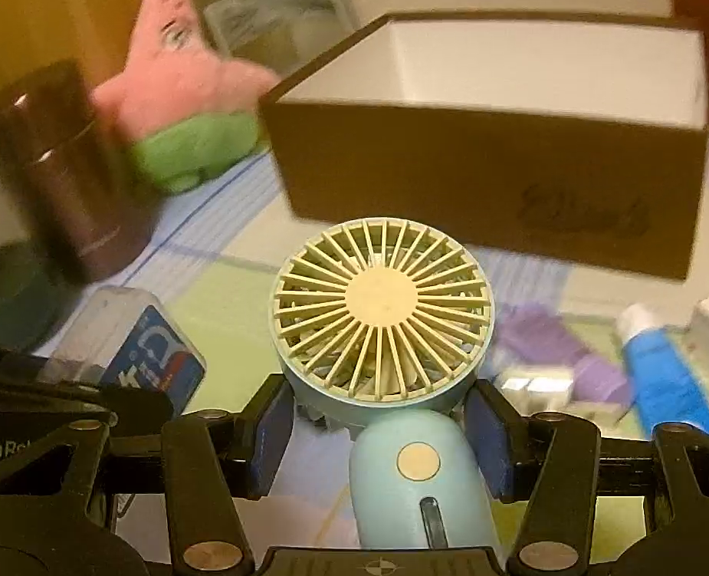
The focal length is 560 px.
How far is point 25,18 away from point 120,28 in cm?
13.0

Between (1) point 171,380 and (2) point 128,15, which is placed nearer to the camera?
(1) point 171,380

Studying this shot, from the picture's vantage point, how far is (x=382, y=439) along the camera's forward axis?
0.123m

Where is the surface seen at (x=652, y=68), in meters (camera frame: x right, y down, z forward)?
(0.290, -0.211, 0.476)

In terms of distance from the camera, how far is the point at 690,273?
358 mm

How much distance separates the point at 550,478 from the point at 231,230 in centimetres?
48.1

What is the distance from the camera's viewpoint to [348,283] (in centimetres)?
14.5

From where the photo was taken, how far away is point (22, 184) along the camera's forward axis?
1.445 feet

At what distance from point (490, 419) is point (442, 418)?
0.052ft

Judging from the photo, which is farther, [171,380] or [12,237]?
[12,237]

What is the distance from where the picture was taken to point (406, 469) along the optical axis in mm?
116

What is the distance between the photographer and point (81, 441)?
0.273 feet

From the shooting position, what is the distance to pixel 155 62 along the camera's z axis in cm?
54.2

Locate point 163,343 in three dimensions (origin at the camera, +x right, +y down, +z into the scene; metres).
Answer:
(-0.074, 0.022, 0.213)

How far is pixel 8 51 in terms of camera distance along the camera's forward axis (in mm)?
457

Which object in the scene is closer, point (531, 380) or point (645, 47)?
point (531, 380)

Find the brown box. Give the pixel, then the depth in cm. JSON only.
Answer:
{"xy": [489, 176], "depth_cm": 38.0}

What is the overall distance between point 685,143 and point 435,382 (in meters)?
0.259
